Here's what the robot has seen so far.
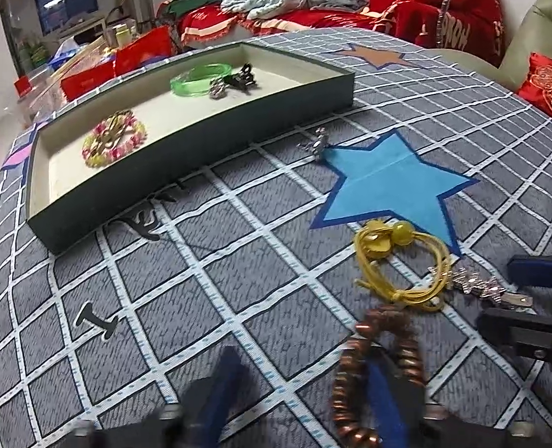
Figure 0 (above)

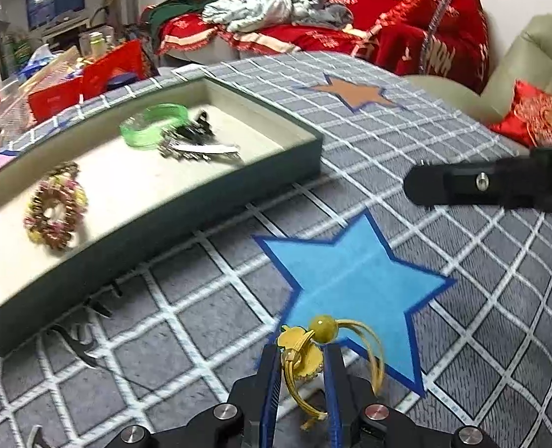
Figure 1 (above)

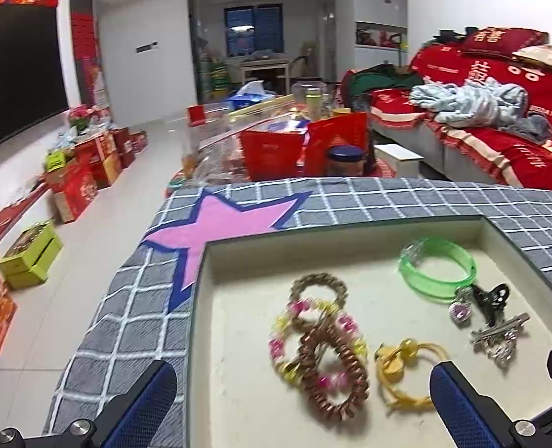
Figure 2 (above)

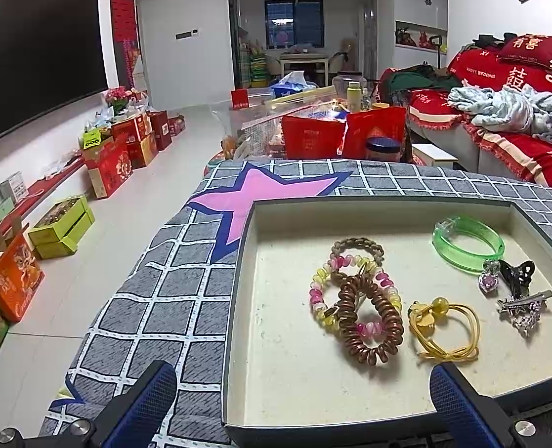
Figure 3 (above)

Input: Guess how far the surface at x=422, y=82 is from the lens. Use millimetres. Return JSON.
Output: {"value_mm": 2352}
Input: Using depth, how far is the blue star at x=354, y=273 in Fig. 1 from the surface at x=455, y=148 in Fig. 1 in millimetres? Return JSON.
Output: {"value_mm": 217}
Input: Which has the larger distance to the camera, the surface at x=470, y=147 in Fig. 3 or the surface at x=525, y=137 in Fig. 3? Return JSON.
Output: {"value": "surface at x=470, y=147 in Fig. 3"}
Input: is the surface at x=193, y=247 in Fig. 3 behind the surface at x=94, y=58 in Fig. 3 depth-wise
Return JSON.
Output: {"value": false}
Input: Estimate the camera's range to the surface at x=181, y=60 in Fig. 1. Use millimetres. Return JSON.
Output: {"value_mm": 2200}
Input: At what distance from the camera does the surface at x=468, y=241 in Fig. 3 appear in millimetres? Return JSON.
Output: {"value_mm": 263}
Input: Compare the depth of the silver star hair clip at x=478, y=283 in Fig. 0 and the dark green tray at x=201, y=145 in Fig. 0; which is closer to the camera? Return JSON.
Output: {"value": "silver star hair clip"}
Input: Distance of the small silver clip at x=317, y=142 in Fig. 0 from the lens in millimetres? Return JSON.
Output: {"value_mm": 213}
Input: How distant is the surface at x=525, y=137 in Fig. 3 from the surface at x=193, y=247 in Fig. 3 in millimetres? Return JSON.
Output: {"value_mm": 1544}
